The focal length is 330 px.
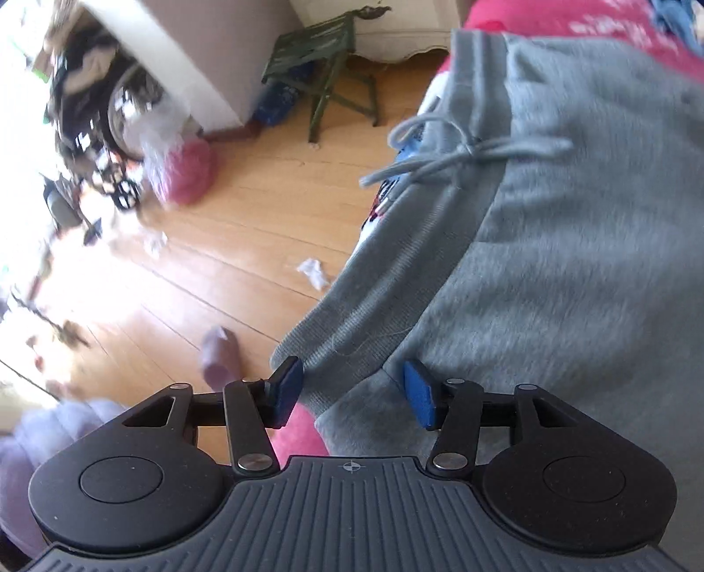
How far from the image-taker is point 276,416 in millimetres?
101

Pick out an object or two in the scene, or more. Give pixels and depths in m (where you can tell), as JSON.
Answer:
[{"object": "green folding stool", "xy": [326, 66]}, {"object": "pink bag", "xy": [187, 172], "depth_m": 0.990}]

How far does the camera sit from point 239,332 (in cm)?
79.4

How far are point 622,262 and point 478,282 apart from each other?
3.18 inches

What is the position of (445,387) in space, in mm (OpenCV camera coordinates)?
(31, 33, 104)

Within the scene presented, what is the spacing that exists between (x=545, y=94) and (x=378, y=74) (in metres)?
1.032

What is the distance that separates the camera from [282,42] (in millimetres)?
790

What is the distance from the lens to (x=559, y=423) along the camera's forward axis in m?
0.072

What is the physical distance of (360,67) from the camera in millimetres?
999

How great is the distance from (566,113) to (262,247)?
0.807 metres

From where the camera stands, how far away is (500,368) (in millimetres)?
138

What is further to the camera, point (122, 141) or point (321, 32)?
point (122, 141)

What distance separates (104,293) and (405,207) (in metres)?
1.417

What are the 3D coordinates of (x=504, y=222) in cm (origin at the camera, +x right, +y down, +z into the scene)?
(7.8, -3.4, 15.8)

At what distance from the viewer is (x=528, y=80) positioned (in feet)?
0.565

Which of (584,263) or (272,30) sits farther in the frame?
(272,30)

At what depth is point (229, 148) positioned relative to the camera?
3.611ft

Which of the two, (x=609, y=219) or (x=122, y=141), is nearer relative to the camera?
(x=609, y=219)
